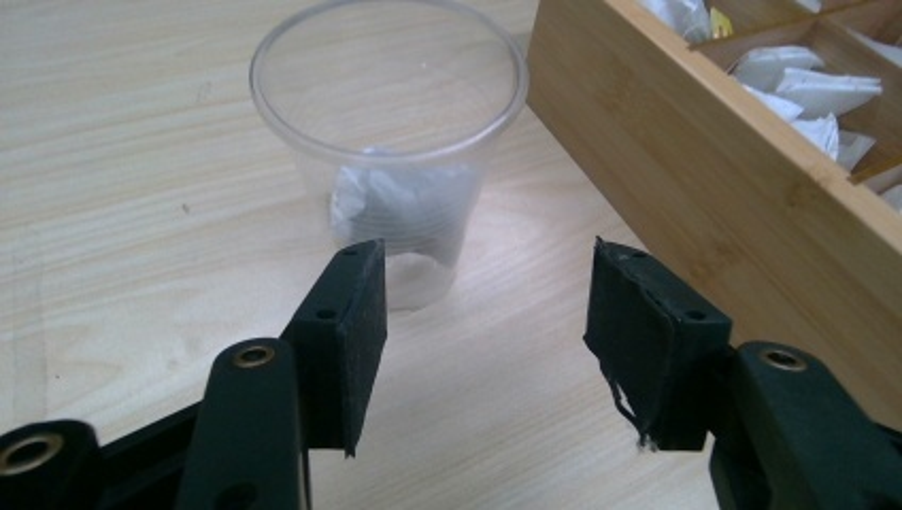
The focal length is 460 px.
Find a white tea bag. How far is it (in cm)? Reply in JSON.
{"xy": [822, 92], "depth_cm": 17.1}
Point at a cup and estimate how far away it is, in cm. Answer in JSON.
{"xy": [390, 79], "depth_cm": 15.4}
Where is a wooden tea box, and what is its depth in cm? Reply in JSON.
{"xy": [769, 226], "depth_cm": 15.2}
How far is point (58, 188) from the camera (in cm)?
20.7
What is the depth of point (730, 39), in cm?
17.2
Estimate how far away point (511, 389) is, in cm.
17.0
